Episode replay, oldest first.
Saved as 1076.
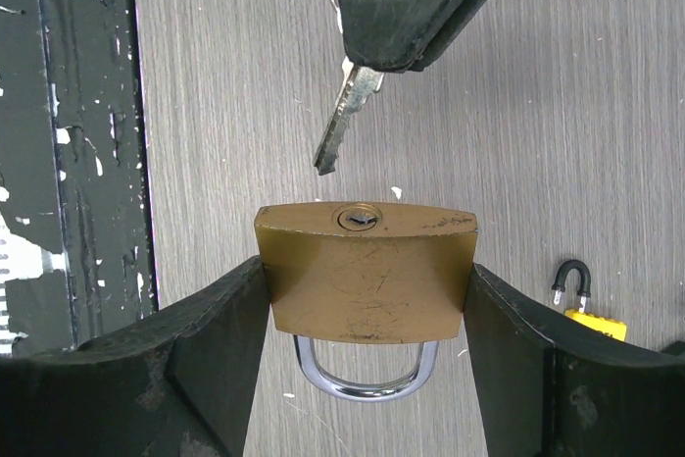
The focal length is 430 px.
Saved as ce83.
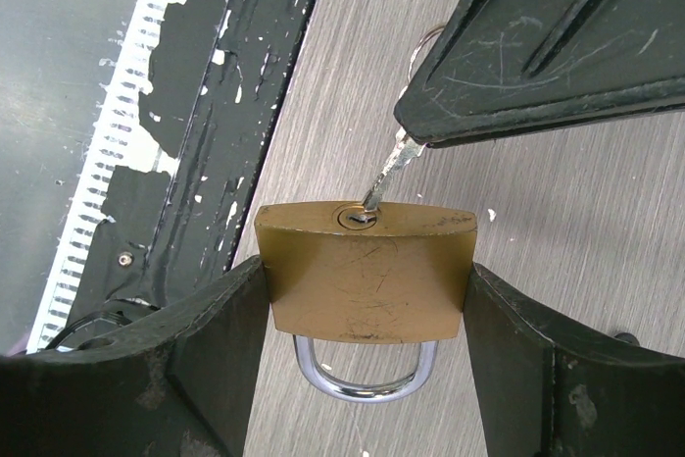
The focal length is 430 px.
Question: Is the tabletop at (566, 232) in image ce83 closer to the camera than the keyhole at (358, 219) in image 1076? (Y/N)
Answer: N

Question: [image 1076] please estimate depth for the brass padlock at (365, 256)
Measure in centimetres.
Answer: roughly 12.6 centimetres

